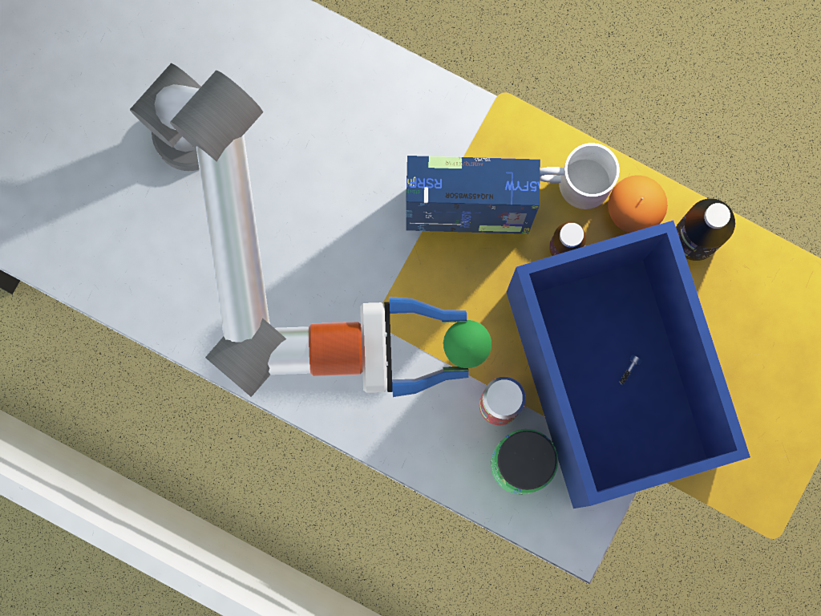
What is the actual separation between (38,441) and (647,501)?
3.604 ft

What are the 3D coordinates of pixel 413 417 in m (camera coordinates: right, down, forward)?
(0.004, 0.145, 2.295)

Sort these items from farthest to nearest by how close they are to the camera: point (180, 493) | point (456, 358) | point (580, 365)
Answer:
point (180, 493)
point (580, 365)
point (456, 358)

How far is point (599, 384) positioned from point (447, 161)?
38.4 centimetres

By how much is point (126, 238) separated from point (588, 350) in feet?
2.085

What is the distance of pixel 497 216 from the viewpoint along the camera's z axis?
2.208m

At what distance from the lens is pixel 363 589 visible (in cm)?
314.6

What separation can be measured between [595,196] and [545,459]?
352 mm

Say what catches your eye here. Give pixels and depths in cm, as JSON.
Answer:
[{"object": "can", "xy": [502, 400], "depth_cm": 216.3}, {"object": "bottle", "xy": [705, 228], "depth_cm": 218.3}]

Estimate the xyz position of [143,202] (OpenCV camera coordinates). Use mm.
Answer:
(-360, -142, 2333)

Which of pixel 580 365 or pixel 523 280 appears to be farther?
pixel 580 365

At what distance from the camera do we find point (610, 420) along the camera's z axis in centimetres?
229.1

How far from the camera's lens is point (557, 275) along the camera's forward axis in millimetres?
2199

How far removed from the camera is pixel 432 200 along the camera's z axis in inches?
83.77

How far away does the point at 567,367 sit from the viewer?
2.300 m

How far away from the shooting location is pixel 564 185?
2.287 meters

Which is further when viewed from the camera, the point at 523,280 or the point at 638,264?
the point at 638,264

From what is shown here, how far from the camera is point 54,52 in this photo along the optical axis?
2359 millimetres
